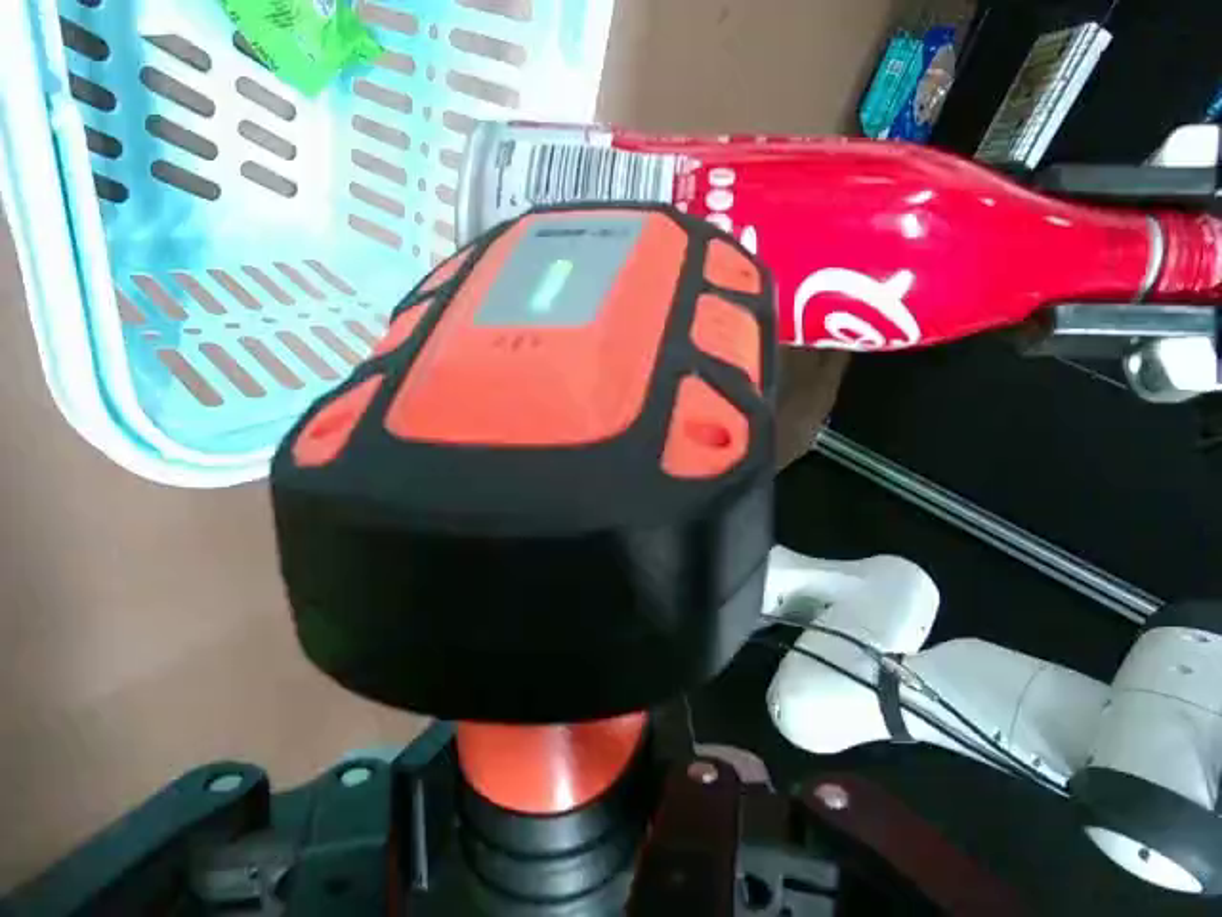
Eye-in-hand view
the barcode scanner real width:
5.5 centimeters
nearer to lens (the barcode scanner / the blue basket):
the barcode scanner
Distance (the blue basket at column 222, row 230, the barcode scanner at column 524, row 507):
43.1 centimeters
